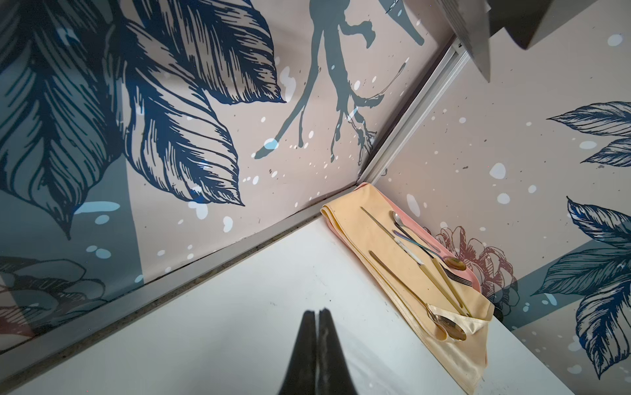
Is point (134, 28) located more distant from the camera compared to point (60, 195)? Reply YES or NO. NO
What depth does the camera see point (172, 59) at? 17.1 centimeters
Determine the additional camera distance of point (397, 148) over point (565, 126). 19.5 centimeters
what is distance of point (515, 302) to the camera 54.8 centimeters
how far away is point (453, 71) from the camera in this shot 51.1 centimeters
If I drew a straight line from point (172, 59) to point (60, 195), how long would it be? 13.2 centimeters
